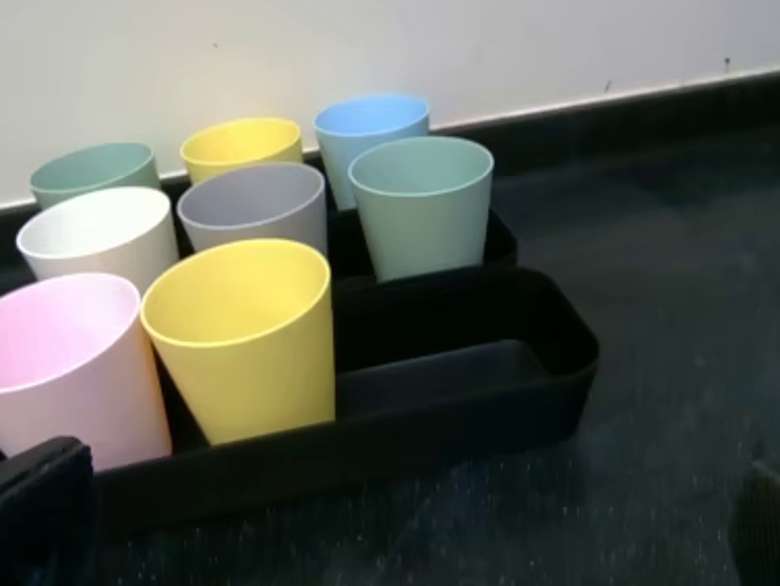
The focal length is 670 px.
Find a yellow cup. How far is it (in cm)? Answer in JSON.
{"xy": [234, 311], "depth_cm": 32.2}
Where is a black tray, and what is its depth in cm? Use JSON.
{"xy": [464, 344], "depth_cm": 36.5}
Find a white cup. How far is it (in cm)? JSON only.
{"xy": [69, 230], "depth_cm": 38.0}
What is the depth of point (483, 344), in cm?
36.6
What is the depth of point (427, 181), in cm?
40.7
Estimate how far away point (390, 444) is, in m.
0.286
